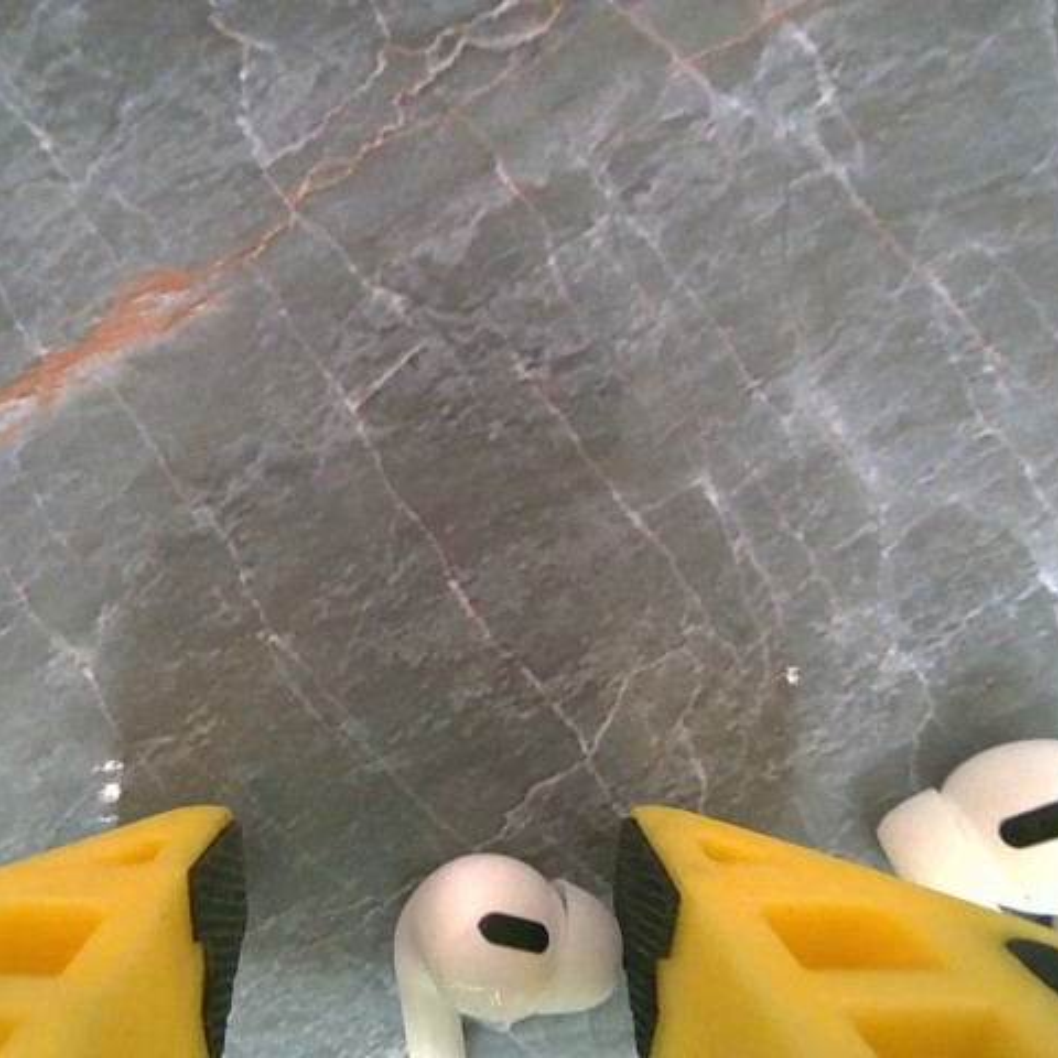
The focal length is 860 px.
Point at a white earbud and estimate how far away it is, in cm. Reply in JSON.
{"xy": [503, 946], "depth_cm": 8.5}
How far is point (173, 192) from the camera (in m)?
0.08
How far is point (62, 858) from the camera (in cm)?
7.6
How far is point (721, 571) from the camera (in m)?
0.09
